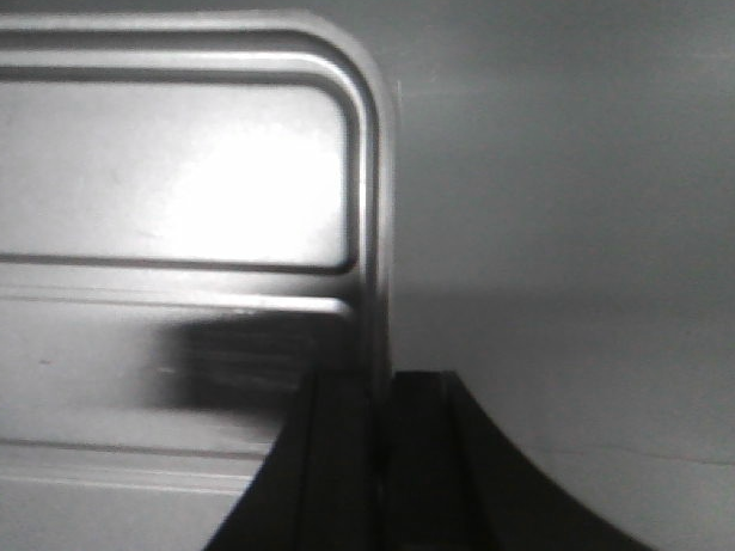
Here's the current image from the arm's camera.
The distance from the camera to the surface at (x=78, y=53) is 11.3 cm.
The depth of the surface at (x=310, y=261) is 11.9 cm.
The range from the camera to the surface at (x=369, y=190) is 11.5 cm.
